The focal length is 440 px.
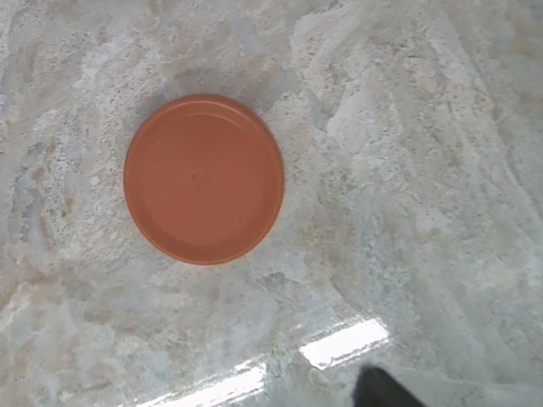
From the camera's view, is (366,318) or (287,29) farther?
(366,318)

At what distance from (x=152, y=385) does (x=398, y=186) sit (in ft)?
0.551

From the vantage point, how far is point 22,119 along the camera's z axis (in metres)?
0.226

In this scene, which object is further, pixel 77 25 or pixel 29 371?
pixel 29 371

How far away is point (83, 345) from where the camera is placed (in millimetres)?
251

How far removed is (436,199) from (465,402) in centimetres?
9.6

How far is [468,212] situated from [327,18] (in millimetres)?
114

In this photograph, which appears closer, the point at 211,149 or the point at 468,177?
the point at 211,149

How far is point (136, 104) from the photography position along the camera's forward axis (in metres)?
0.231

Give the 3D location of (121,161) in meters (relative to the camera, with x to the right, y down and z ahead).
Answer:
(-0.084, -0.022, 0.236)

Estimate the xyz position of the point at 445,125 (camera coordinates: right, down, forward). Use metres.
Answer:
(0.082, -0.038, 0.248)

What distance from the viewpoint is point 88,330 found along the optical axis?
0.250 m

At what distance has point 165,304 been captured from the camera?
0.825 ft

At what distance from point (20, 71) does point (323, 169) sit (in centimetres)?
17.7

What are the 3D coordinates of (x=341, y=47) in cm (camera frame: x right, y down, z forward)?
(3.4, -7.6, 23.7)

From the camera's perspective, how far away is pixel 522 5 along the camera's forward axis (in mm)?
242

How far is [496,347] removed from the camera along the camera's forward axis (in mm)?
267

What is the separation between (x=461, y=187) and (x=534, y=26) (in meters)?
0.079

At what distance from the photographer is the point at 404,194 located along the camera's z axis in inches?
9.92

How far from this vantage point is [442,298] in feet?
0.858

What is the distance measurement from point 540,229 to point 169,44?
202 mm
